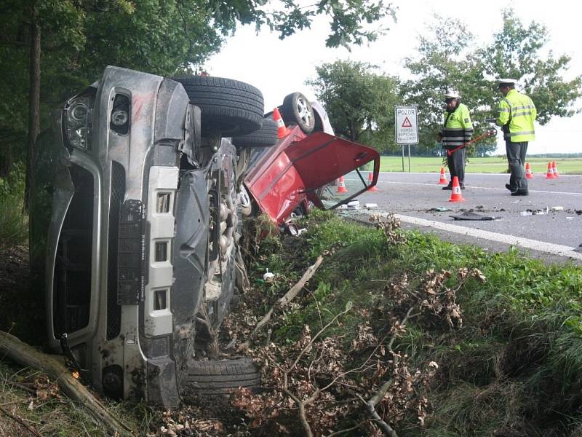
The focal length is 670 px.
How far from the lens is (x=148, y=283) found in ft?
8.58

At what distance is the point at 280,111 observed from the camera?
699 cm

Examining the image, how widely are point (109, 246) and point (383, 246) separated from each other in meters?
2.48

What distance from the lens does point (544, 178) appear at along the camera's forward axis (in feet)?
54.5

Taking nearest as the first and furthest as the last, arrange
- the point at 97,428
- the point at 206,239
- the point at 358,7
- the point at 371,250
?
1. the point at 97,428
2. the point at 206,239
3. the point at 371,250
4. the point at 358,7

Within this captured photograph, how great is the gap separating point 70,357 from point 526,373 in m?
1.89

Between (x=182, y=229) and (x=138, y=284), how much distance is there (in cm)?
36

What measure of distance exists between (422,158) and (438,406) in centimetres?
7393

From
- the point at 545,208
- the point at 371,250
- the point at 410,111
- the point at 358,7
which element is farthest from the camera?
the point at 410,111

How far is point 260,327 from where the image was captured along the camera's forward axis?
13.7ft

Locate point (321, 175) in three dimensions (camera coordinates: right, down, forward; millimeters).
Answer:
(307, -440, 6770)

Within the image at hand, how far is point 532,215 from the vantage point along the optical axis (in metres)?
7.71

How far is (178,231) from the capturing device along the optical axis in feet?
9.29

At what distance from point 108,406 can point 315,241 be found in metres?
3.29

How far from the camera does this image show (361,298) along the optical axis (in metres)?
4.06

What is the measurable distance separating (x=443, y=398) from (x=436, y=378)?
120mm

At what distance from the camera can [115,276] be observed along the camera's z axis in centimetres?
260

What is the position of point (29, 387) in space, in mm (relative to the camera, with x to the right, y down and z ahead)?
(-1054, 682, 2688)

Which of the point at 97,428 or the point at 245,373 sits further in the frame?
the point at 245,373

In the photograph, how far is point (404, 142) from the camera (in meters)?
21.2

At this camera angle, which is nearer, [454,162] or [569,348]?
[569,348]

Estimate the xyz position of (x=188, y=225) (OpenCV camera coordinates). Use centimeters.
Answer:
(-45, 3, 289)

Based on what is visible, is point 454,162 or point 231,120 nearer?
point 231,120
